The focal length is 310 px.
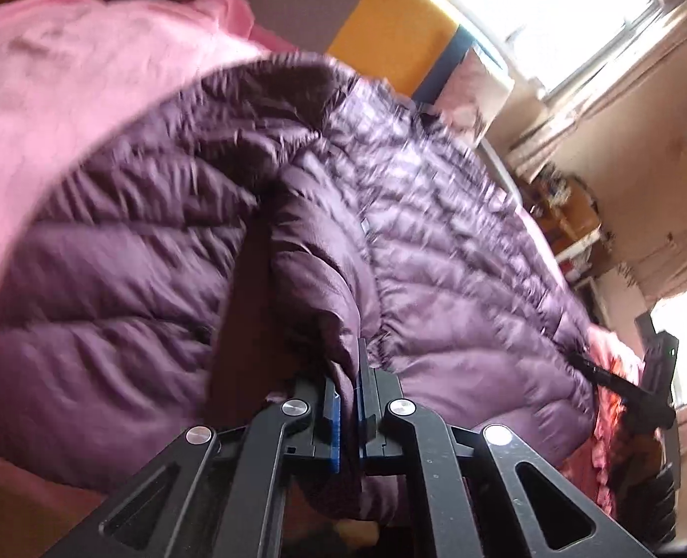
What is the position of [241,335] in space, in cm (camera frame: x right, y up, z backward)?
(-5.1, -2.8, -14.5)

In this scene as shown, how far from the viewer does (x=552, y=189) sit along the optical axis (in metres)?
1.69

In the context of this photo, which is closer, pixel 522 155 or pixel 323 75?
pixel 323 75

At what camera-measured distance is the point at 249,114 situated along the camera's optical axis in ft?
0.83

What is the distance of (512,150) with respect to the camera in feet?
5.28

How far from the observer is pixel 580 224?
184.7 centimetres

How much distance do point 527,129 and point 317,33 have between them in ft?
4.83

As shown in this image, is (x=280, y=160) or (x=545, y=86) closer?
(x=280, y=160)

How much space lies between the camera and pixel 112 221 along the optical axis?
0.13m

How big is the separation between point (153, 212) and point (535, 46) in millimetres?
2015

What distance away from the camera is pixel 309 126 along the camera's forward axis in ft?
0.91

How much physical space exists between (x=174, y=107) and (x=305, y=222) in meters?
0.19

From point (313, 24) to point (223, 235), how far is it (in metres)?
1.00

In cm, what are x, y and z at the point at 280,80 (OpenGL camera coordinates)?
(-6.9, 21.2, -27.5)

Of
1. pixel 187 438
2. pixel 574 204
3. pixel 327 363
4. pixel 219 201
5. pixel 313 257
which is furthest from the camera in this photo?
pixel 574 204

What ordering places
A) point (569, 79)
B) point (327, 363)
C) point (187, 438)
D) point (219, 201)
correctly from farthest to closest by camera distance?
point (569, 79) → point (219, 201) → point (327, 363) → point (187, 438)

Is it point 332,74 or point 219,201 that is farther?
point 332,74

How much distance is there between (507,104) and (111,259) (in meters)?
1.94

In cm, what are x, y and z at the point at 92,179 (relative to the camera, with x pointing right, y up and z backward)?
(-15.6, 6.0, -13.6)

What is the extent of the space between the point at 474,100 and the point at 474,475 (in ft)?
4.18

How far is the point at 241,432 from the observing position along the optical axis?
0.242 ft

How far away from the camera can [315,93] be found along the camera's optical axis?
0.28 meters

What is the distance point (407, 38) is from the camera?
85.4cm
